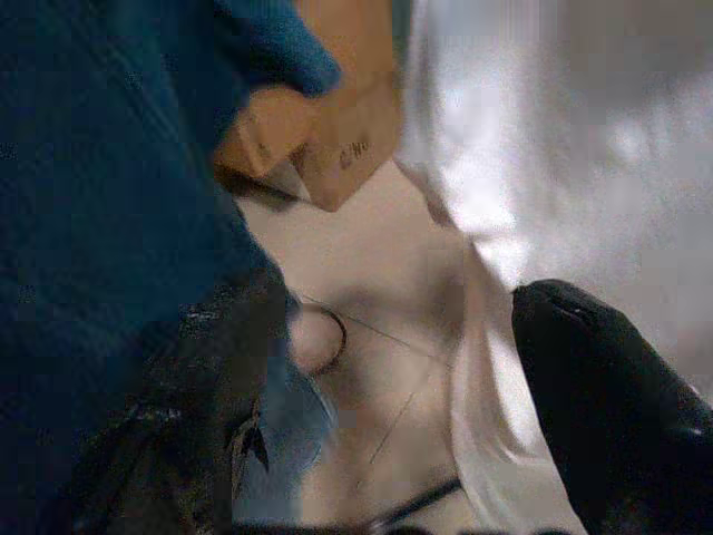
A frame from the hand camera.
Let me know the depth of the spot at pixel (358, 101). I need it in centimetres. 93 cm.
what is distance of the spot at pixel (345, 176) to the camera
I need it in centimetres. 99 cm.
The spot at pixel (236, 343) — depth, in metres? 0.07 m.
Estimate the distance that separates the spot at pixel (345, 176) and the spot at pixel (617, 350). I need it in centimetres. 94 cm.
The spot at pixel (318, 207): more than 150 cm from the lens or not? No.
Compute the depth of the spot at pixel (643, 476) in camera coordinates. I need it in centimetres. 6 cm.
